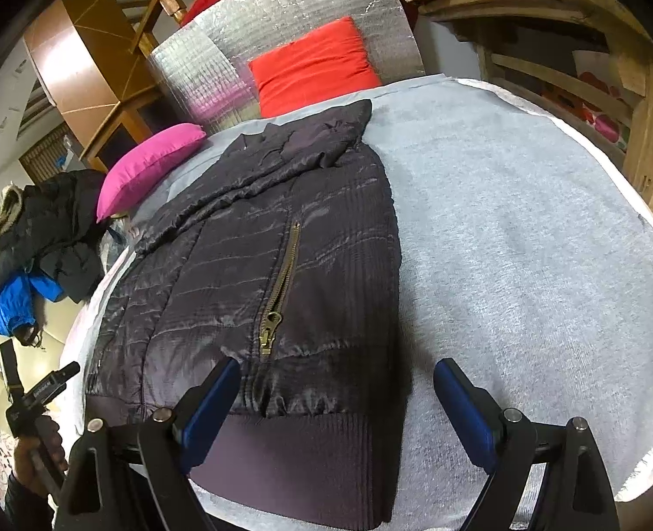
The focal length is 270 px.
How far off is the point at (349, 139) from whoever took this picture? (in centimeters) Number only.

32.4

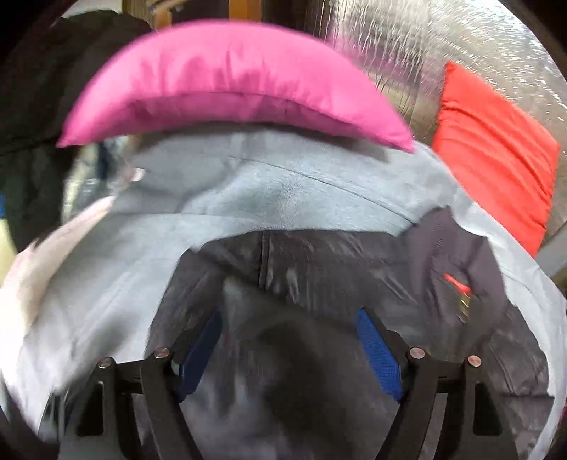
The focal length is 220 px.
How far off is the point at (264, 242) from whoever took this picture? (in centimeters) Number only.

20.0

